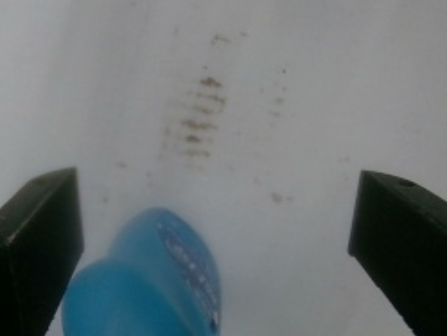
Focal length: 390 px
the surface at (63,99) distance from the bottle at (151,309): 0.209 m
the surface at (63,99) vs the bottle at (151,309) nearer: The bottle at (151,309)
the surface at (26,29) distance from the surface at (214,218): 0.213 m
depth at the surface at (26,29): 0.296 m
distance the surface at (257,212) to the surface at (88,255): 0.142 m
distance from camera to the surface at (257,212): 0.312 m
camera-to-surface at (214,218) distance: 0.311 m
